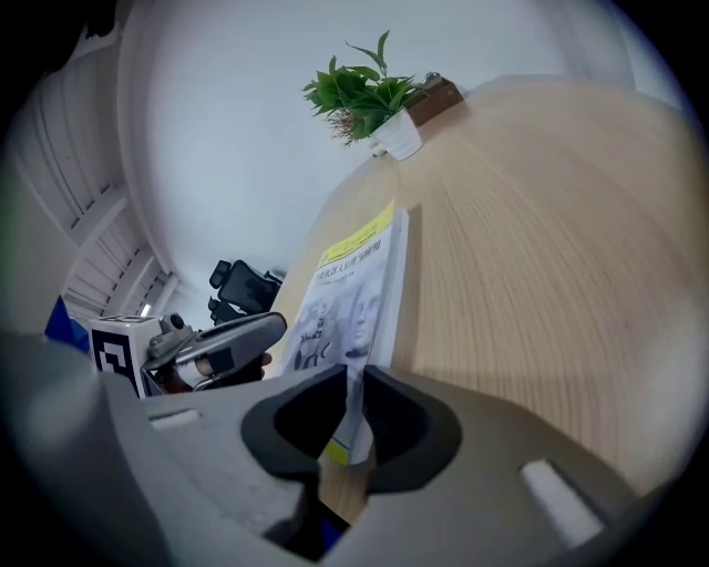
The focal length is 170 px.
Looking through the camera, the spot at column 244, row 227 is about 1.264 m away.
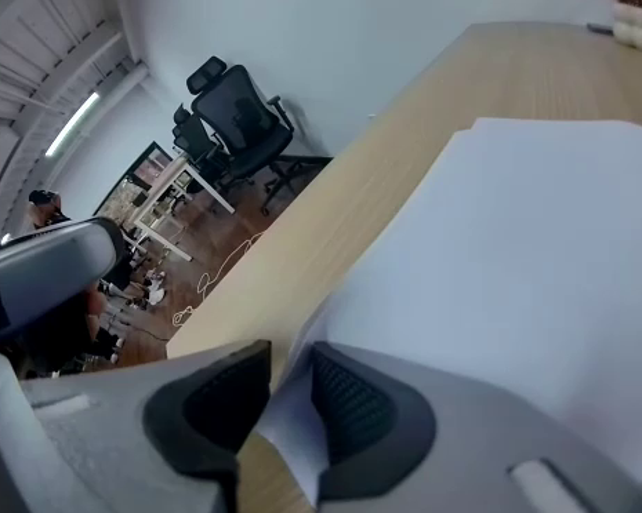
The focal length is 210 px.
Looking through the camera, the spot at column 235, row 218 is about 2.038 m away.
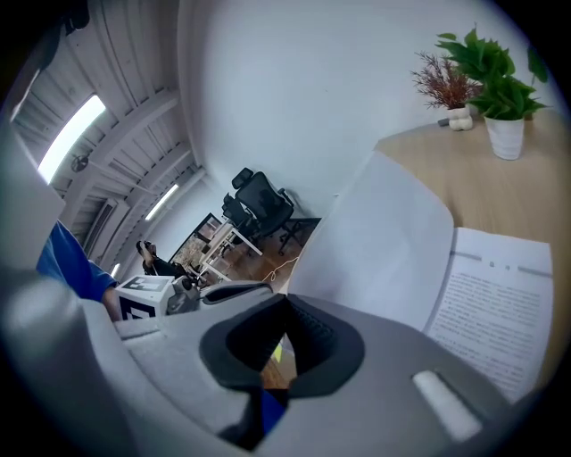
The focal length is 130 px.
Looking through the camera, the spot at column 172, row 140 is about 2.148 m away.
